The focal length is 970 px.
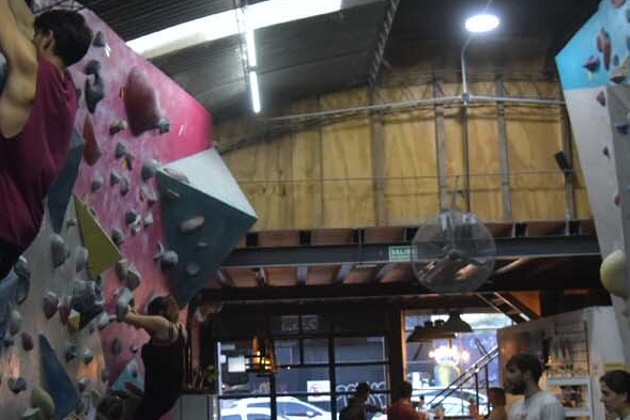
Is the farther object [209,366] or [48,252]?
[209,366]

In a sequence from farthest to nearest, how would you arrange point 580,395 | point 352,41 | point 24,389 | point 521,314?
1. point 521,314
2. point 352,41
3. point 580,395
4. point 24,389

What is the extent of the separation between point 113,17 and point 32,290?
19.4 ft

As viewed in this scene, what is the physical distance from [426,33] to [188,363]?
301 inches

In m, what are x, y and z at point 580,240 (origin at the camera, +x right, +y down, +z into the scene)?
(2.77, 0.33, 10.24)

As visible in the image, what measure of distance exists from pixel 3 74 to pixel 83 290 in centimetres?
116

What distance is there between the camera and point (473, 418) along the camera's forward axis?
1111cm

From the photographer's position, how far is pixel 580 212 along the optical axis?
1373cm

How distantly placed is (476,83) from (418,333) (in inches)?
148

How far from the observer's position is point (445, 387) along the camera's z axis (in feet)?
50.3

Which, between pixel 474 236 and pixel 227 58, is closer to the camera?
pixel 474 236

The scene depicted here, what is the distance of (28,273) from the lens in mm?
3005

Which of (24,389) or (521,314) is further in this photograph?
(521,314)

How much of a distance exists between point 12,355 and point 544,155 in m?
11.6

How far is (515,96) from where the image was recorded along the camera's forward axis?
13847 millimetres

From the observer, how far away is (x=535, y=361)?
4164 millimetres

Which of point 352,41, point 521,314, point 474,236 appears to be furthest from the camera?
point 521,314

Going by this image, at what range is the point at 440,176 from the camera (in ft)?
44.4

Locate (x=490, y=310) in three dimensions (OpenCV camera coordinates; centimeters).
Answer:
(279, 161, 1547)

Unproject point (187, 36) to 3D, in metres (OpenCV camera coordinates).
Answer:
(-1.31, -1.77, 10.07)

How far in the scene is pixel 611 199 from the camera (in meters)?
6.15

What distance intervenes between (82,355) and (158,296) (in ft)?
2.20

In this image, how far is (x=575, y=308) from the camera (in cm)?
1317
